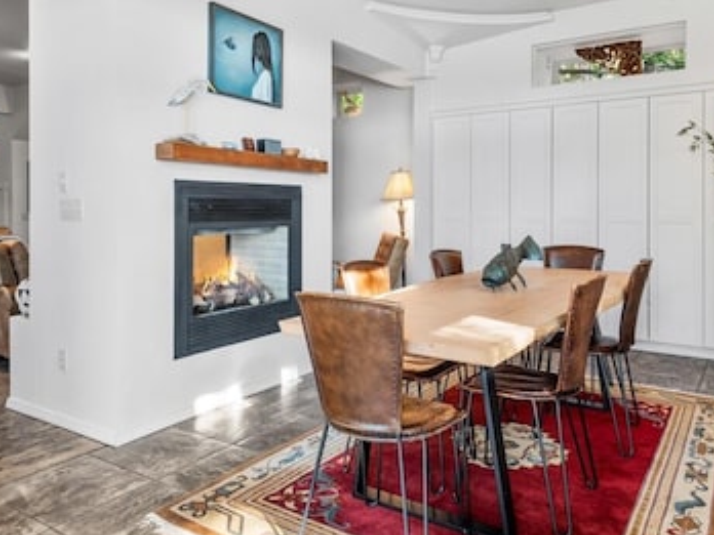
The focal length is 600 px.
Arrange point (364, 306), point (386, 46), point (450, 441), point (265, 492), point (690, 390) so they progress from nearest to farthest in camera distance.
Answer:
point (364, 306) < point (265, 492) < point (450, 441) < point (690, 390) < point (386, 46)

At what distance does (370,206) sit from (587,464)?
15.9ft

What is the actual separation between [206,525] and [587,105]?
442cm

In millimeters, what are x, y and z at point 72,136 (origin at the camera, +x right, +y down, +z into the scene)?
(-1513, -705, 3090)

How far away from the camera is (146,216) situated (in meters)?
3.09

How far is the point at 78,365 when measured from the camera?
10.5ft

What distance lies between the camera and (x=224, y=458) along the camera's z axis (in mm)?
2900

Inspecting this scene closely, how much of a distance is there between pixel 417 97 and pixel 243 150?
9.84ft

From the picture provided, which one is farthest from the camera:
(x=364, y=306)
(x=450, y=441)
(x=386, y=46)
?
(x=386, y=46)

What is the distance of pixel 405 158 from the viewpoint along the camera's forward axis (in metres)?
7.00

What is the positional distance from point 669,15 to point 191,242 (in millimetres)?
4140

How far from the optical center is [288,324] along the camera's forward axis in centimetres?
217

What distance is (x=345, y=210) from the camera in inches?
296

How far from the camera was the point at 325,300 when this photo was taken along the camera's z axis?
1.88m

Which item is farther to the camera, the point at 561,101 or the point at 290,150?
the point at 561,101

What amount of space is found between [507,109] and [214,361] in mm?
3567

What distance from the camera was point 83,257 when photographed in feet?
10.2

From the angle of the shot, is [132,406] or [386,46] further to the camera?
[386,46]

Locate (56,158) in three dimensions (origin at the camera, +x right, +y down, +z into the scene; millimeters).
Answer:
(-1644, -602, 3185)

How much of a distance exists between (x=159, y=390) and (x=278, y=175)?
5.09ft

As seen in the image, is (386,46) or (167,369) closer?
(167,369)

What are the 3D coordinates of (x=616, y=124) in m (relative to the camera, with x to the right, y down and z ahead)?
(2.17, -1.22, 4.93)

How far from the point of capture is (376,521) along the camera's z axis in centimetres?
233
